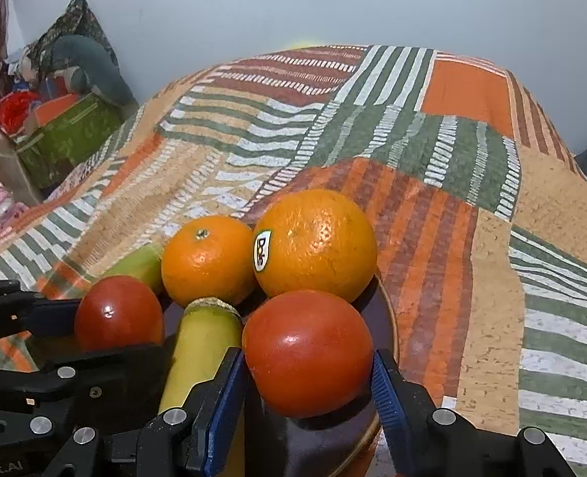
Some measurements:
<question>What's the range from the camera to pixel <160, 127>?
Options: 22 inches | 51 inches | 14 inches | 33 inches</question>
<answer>14 inches</answer>
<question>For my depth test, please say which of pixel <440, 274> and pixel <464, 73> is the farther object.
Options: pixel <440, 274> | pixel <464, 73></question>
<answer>pixel <464, 73></answer>
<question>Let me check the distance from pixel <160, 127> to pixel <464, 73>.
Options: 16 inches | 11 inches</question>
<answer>16 inches</answer>
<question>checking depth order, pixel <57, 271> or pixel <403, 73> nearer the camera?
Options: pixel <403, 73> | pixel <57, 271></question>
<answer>pixel <57, 271></answer>
